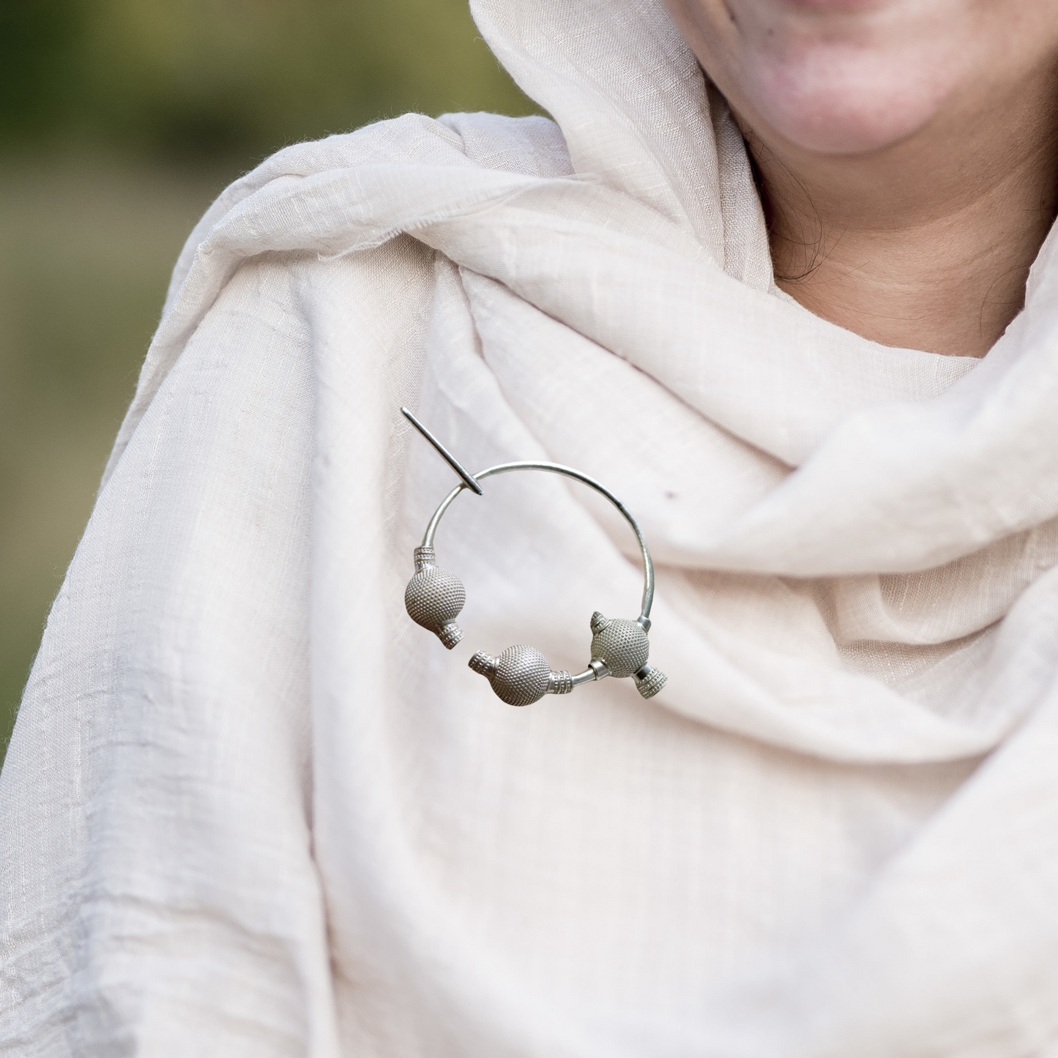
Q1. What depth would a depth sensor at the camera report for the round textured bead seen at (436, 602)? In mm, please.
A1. The depth is 720 mm.

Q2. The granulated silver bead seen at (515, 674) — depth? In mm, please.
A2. About 704 mm.

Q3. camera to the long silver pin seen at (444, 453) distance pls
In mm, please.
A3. Its depth is about 731 mm.

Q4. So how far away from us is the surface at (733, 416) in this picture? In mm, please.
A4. Estimated at 782 mm.

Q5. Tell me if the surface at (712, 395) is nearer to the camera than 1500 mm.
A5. yes

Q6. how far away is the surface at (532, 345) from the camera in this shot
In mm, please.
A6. I'd say 804 mm.

